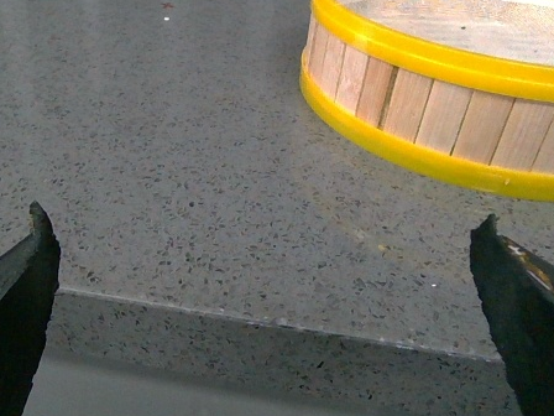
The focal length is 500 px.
Operator: Is the basket located at (458,78) positioned less than 7 cm from the arm's fingertips?
Robot: no
